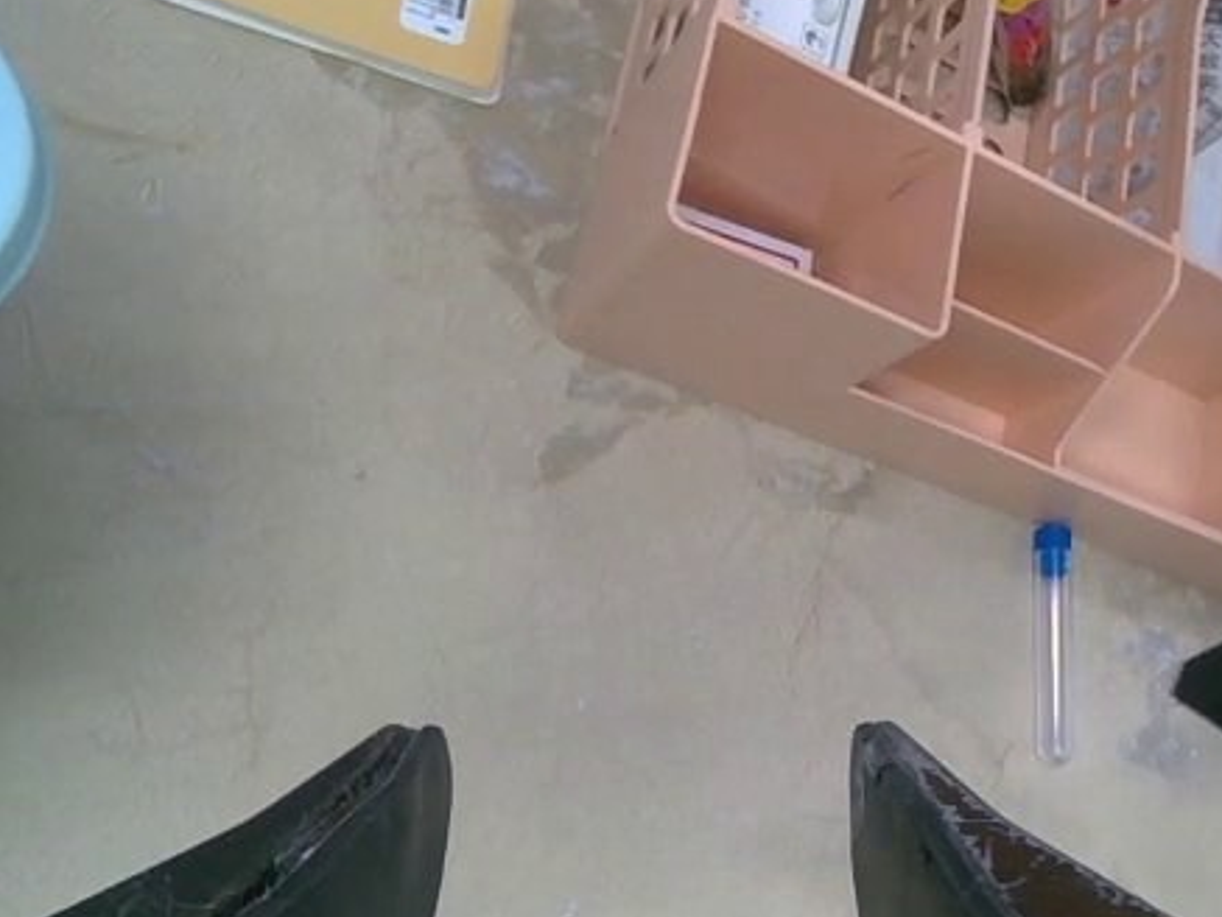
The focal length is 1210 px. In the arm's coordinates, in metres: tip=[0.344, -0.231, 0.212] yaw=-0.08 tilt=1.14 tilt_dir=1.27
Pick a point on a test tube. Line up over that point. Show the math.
Test tube: at (1050, 529)
Spot straight below the gripper: (363, 810)
Gap right in the image ≈ 0.232 m
Gap up in the image ≈ 0.103 m
Image right, in the arm's axes = (cos(yaw), sin(yaw)) = (cos(-0.08), sin(-0.08)) = (0.997, -0.080)
Image up, in the arm's axes = (-sin(yaw), cos(yaw)) = (0.080, 0.997)
Move = gap right × image right + gap up × image up = 0.232 × (0.997, -0.080) + 0.103 × (0.080, 0.997) = (0.240, 0.084) m
Target = tip + move = (0.344, -0.231) + (0.240, 0.084) = (0.584, -0.147) m
Distance to move = √(0.240² + 0.084²) = 0.254 m
Already lined up (within 0.02 m)? 0.254 ≥ 0.02, so no
